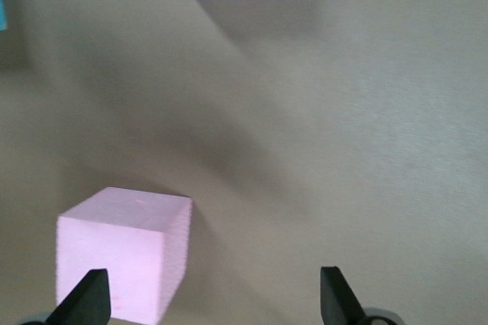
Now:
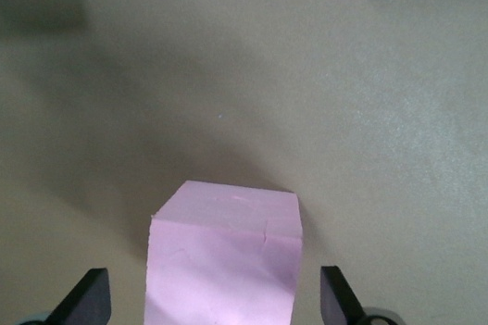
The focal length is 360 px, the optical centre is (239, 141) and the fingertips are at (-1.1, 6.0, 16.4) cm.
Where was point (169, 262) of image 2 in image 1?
[73, 248]
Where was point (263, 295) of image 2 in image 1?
[139, 272]
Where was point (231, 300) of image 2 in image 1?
[118, 276]
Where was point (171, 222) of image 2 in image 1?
[74, 219]
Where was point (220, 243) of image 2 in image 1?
[107, 234]
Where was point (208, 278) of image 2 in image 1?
[101, 260]
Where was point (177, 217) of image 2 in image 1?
[80, 215]
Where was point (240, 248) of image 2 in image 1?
[121, 238]
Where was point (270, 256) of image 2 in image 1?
[143, 244]
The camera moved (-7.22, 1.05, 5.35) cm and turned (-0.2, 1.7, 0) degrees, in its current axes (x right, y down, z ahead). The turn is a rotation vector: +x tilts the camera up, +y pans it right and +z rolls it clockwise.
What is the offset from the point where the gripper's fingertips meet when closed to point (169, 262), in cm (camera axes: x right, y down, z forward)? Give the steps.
Same point in image 1: (73, 248)
Lens distortion: small
Without the rotation = (73, 248) rotated by (0.2, -1.7, 0) degrees = (60, 248)
Disparity in x = 60 - 169 = -109 px
Pixels from centre = 60 - 239 = -179 px
Depth = (focal length × move right - pixels from centre × move ahead) / disparity = (360 × (-7.22) - (-179) × 5.35) / (-109) = (-2599.2 - (-957.65)) / (-109) = -1641.55 / (-109) = 15.1 cm
Right of the camera = (x - centre x) × depth / focal length = (169 - 239) × 15.1 / 360 = -2.9 cm
Down from the camera = (y - centre y) × depth / focal length = (262 - 141) × 15.1 / 360 = 5.1 cm
From the fingertips = (right, down, depth) - fingertips = (-2.9, 5.1, 15.1) - (-1.1, 6.0, 16.4) = (-1.8, -0.9, -1.3) cm
If I closed now, would that point be between the fingertips? maybe
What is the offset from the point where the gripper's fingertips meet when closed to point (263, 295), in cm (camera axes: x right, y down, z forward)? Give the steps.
Same point in image 1: (139, 272)
Lens distortion: small
Without the rotation = (139, 272) rotated by (0.2, -1.7, 0) degrees = (128, 272)
Disparity in x = 128 - 263 = -135 px
Pixels from centre = 128 - 239 = -111 px
Depth = (focal length × move right - pixels from centre × move ahead) / disparity = (360 × (-7.22) - (-111) × 5.35) / (-135) = (-2599.2 - (-593.85)) / (-135) = -2005.35 / (-135) = 14.9 cm
Right of the camera = (x - centre x) × depth / focal length = (263 - 239) × 14.9 / 360 = 1.0 cm
Down from the camera = (y - centre y) × depth / focal length = (295 - 141) × 14.9 / 360 = 6.4 cm
From the fingertips = (right, down, depth) - fingertips = (1.0, 6.4, 14.9) - (-1.1, 6.0, 16.4) = (2.1, 0.4, -1.5) cm
If I closed now, would that point be between the fingertips? maybe
